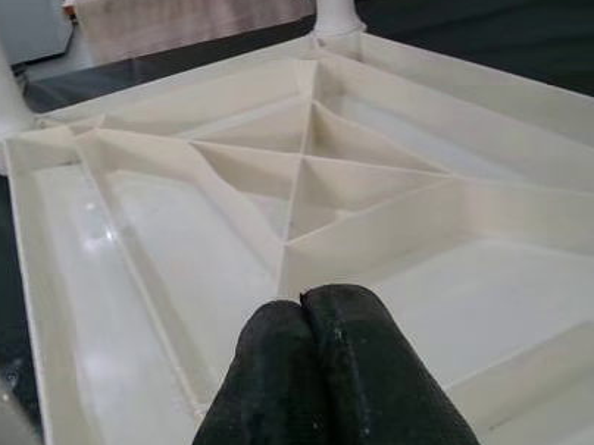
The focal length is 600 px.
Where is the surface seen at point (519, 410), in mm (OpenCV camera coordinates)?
(69, 58, 186)

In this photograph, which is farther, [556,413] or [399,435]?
[556,413]

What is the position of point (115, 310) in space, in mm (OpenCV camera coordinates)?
(-83, 40, 267)

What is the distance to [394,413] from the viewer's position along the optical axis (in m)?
0.065

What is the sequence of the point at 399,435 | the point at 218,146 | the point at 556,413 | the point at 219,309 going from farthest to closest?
the point at 218,146 > the point at 219,309 > the point at 556,413 > the point at 399,435

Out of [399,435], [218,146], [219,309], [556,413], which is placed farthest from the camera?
[218,146]

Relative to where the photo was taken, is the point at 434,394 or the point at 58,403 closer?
the point at 434,394

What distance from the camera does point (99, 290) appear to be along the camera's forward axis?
0.283 meters

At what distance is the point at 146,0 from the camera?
1.213 m

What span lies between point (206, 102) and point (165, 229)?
0.577ft

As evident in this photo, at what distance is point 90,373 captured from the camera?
232mm

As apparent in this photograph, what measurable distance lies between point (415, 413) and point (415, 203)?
20.3 centimetres

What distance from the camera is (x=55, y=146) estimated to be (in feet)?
1.401

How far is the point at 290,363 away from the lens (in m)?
0.072

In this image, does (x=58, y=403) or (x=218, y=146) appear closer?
(x=58, y=403)

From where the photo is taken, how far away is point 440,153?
36.5 centimetres

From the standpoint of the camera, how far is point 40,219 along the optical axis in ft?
1.167

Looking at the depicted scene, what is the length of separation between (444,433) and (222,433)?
0.079 feet

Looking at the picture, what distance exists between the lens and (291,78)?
1.609 feet

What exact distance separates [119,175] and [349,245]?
210 millimetres

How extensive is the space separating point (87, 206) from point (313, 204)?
0.147 metres

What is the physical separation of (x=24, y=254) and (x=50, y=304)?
0.036 metres

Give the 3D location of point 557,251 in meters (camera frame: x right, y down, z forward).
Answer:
(0.108, 0.012, 0.253)
